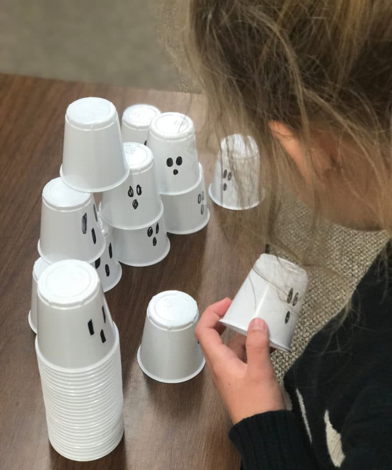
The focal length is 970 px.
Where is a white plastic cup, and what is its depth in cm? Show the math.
Pixel: (72, 316)
Opposite edges: (66, 259), (79, 367)
Size in the image = √((79 − 66)² + (367 − 259)²) = 109 px
True size ≈ 8.8 cm
Distance from the camera = focal length × true size / size in the image = 970 × 8.8 / 109 = 78.3 cm
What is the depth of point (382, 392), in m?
0.796
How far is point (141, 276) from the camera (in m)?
1.024
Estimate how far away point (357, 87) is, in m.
0.715
